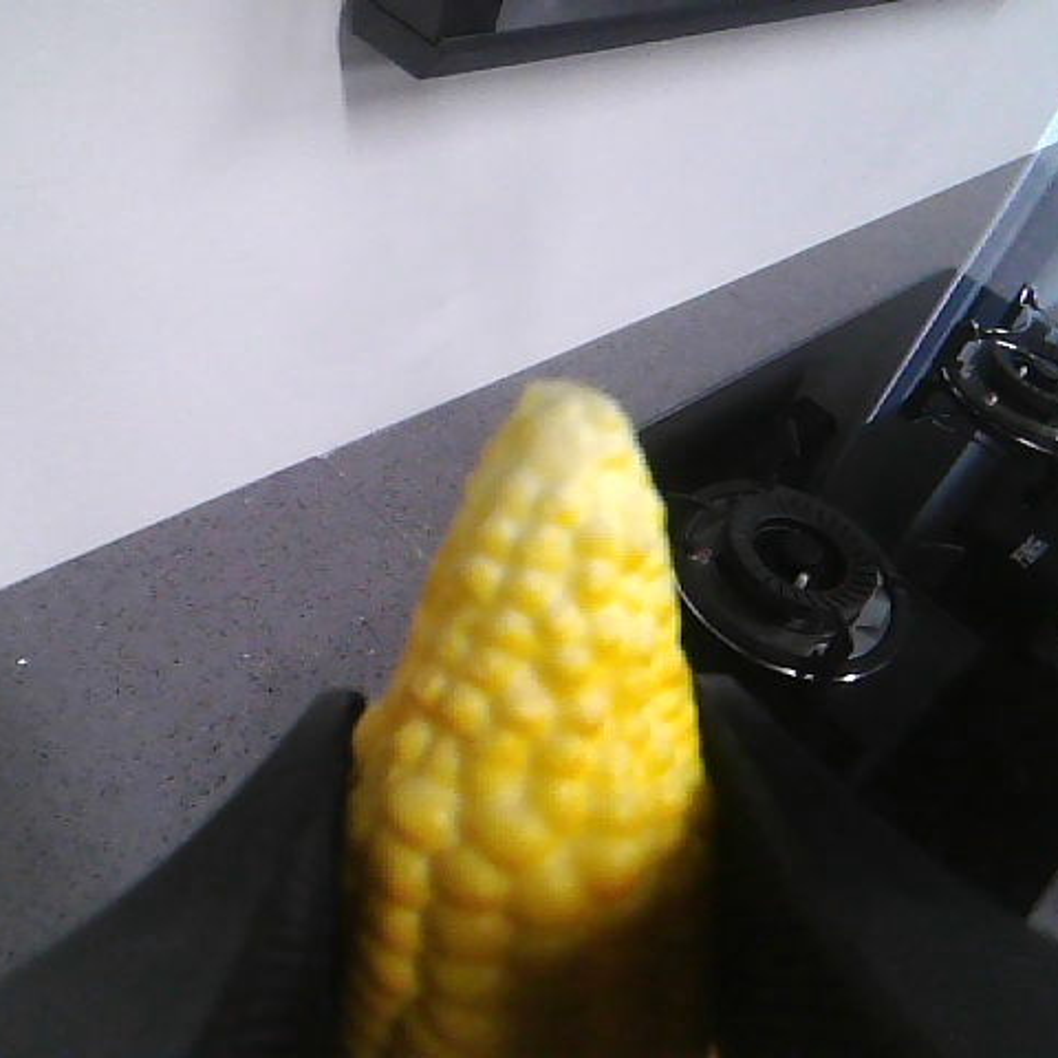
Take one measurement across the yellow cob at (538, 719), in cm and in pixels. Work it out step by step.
Physical size ~ 3.2 cm
Edge pixels: (362, 719), (695, 719)
Size in the image = 695 - 362 = 333 px
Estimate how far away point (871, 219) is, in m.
1.25
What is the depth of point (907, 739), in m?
0.70
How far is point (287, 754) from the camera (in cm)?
10.1
